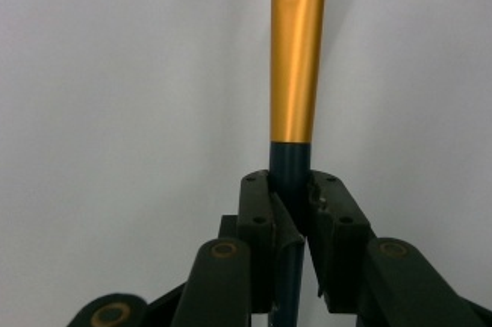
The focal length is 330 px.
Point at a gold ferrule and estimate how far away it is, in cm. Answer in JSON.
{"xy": [295, 79], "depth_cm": 8.2}
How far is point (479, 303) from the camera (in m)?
0.137
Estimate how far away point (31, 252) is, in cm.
13.4
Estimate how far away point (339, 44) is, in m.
0.136
